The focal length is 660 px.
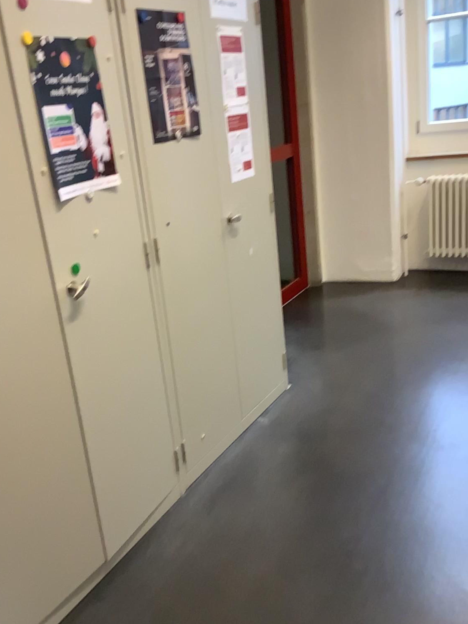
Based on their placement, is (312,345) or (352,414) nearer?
(352,414)

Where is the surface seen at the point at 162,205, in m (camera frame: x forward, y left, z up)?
(2.34, 0.25, 0.38)

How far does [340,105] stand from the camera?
188 inches

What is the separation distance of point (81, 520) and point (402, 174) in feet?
12.3

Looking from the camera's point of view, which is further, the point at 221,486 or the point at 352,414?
the point at 352,414

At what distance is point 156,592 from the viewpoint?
2034mm

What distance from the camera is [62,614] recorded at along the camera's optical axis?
1.98m

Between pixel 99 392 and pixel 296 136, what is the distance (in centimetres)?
321

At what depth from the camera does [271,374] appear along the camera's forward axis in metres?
3.24

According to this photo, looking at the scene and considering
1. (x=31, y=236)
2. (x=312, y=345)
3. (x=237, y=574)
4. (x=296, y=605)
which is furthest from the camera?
(x=312, y=345)

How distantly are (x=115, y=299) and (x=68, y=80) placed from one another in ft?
2.18

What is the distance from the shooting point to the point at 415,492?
7.90 feet

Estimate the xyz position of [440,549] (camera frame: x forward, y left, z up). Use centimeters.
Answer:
(210, -65, -75)

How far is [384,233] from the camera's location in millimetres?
4951

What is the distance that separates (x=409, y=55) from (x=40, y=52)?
3562 mm

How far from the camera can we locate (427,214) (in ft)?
16.0

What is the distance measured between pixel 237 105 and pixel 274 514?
1.63m

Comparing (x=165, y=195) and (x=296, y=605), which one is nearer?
(x=296, y=605)

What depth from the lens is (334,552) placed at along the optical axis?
84.0 inches

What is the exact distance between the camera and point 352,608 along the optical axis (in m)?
1.89

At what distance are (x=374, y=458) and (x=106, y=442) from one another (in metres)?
1.14

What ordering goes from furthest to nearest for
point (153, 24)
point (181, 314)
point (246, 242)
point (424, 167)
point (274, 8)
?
point (424, 167), point (274, 8), point (246, 242), point (181, 314), point (153, 24)

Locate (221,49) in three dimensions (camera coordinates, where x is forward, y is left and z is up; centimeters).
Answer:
(262, 5, 104)
